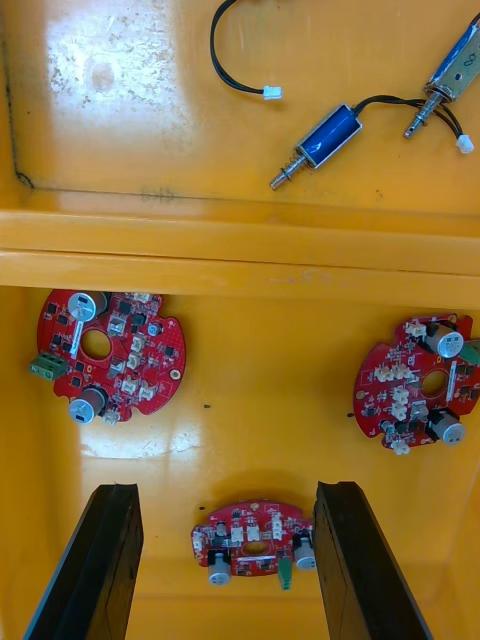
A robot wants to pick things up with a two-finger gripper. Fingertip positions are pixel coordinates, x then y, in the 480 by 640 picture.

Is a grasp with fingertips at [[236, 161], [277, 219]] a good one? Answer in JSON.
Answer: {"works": false, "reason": "slips"}

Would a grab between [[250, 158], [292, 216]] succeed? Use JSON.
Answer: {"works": false, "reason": "blocked"}

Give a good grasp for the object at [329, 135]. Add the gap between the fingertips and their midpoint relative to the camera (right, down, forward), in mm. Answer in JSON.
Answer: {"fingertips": [[286, 123], [332, 180]], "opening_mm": 38, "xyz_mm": [41, -81, 203]}

